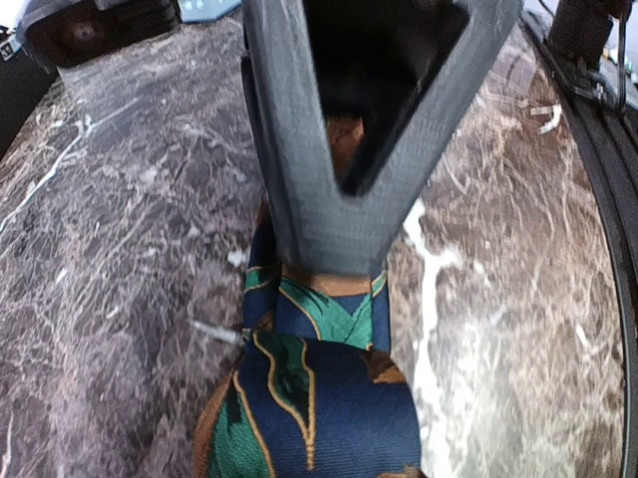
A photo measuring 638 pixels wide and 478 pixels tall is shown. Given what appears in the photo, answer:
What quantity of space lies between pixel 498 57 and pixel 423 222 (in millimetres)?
226

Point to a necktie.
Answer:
(319, 399)

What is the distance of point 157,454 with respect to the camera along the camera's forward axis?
0.091 metres

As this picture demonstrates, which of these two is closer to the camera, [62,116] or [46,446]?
[46,446]

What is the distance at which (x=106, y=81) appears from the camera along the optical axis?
0.803 ft

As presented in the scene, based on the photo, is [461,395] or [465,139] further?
[465,139]

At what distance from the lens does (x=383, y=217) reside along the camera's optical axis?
63 mm

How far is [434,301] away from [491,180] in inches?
3.10

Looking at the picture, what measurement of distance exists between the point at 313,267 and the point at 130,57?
13.02 inches

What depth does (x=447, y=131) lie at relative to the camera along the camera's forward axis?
2.43 inches

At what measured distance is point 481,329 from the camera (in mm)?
114

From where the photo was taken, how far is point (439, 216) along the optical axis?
0.144 m

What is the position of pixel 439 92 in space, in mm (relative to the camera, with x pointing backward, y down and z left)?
(-59, -29, -25)

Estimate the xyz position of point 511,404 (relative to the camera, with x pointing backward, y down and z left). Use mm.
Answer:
(-96, 58, -71)

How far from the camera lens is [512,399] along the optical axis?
0.097m

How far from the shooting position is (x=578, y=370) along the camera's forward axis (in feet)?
0.325

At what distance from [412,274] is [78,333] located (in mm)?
139

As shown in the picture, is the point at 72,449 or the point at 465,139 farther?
the point at 465,139
